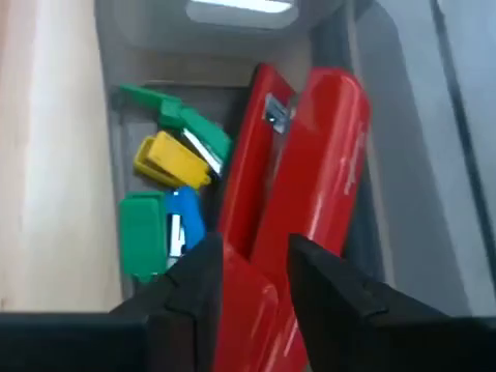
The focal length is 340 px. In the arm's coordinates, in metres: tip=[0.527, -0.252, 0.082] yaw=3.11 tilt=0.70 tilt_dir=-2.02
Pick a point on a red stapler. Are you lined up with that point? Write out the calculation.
Red stapler: pixel (308, 165)
Spot straight below the gripper: (194, 261)
Error right in the picture ≈ 0.036 m
Error up in the picture ≈ 0.040 m
Picture right, in the arm's axes = (cos(yaw), sin(yaw)) = (cos(3.11), sin(3.11)) = (-1.000, 0.032)
Picture up, in the arm's axes = (-sin(yaw), cos(yaw)) = (-0.032, -1.000)
Move = error right × picture right + error up × picture up = 0.036 × (-1.000, 0.032) + 0.040 × (-0.032, -1.000) = (-0.037, -0.039) m
New position = tip + move = (0.527, -0.252) + (-0.037, -0.039) = (0.490, -0.291) m
Length of the move = √((-0.037)² + (-0.039)²) = 0.054 m
Lined up (within 0.02 m)? 0.054 ≥ 0.02, so no
